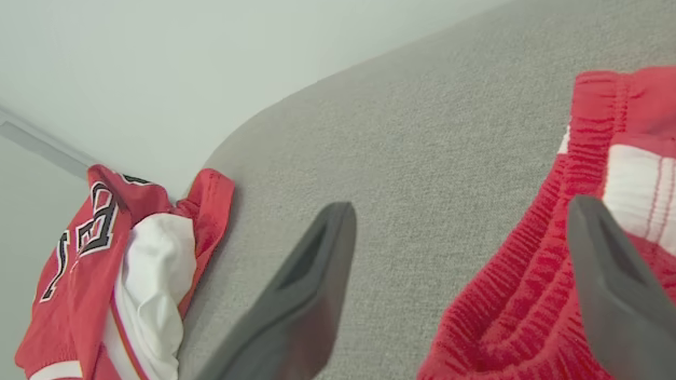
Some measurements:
From point 273,369, how far is the gathered elastic waistband at 509,319?
Roughly 3 in.
How far is the gathered elastic waistband at 509,319 from me, looking through this camera?
Roughly 5 in.
Let me know the depth of point 273,369.
Roughly 3 in.
Is it point 301,34 or point 459,198 that's closer to the camera?
Point 459,198.
70 in: is point 133,39 farther than that from the camera? (Y/N)
N.
